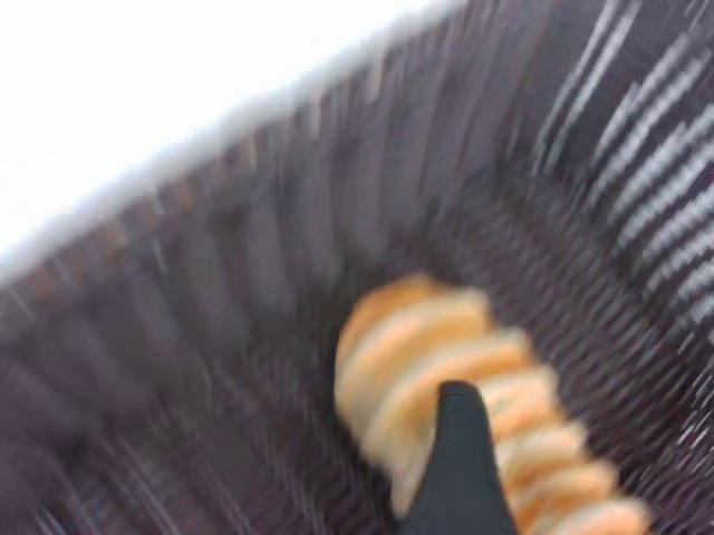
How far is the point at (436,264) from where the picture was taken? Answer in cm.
29.5 cm
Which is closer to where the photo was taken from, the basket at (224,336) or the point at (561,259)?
the basket at (224,336)
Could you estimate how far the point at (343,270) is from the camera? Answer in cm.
28.8 cm
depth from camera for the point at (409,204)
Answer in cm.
29.0 cm
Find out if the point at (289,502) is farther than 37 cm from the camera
no
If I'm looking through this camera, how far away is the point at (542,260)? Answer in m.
0.304 m
